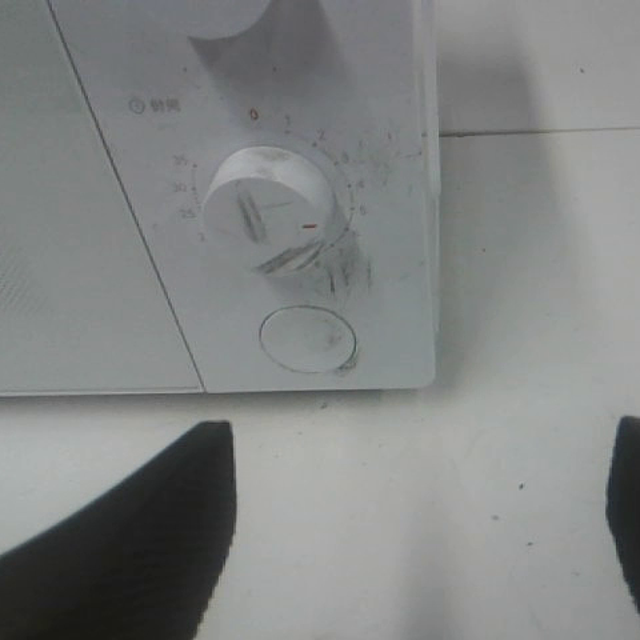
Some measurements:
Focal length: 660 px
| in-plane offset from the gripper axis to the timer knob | Left 0.041 m, up 0.029 m |
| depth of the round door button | 0.244 m |
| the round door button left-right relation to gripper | Left |
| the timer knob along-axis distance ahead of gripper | 0.084 m |
